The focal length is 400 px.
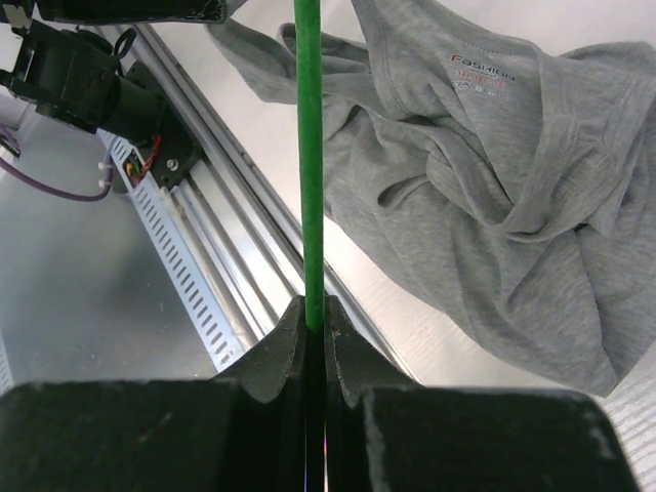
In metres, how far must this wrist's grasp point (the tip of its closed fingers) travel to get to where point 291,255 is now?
0.22

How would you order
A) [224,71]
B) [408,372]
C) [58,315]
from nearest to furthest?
[408,372] < [224,71] < [58,315]

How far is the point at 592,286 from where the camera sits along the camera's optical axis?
0.22 meters

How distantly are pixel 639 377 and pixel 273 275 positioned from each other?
10.86 inches

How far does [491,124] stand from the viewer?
0.22m

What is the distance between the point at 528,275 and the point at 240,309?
25.9 centimetres

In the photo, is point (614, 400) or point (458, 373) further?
point (458, 373)

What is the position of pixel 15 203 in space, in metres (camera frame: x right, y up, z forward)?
(-0.519, 0.076, 0.660)

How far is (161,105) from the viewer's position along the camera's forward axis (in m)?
0.47

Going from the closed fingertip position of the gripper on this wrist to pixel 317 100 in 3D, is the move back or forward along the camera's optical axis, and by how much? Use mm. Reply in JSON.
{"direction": "back", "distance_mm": 53}

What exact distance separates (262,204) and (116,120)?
19.3cm

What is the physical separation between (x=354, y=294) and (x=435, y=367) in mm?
84

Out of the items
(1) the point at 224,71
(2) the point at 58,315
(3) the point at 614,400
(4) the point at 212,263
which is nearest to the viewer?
(3) the point at 614,400

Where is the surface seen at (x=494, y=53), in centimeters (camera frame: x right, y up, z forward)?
(10.3, 12.1, 24.7)

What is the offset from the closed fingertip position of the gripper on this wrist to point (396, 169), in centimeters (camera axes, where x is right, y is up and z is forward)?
(4.7, 7.1, 10.7)

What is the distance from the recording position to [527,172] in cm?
20.2

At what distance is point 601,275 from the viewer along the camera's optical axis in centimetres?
21.8

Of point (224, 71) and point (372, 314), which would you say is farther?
point (224, 71)

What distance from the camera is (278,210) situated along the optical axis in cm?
38.2

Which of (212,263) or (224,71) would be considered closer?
(212,263)

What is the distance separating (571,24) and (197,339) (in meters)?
0.41

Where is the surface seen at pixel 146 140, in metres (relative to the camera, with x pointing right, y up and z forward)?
(-0.215, 0.128, 0.473)

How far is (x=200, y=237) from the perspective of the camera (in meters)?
0.43

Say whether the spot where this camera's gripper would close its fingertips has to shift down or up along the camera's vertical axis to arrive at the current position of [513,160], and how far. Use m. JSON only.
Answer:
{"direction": "up", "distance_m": 0.067}

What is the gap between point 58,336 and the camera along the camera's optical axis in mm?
538

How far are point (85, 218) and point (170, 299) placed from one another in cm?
21.8

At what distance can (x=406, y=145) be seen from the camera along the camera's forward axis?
10.29 inches
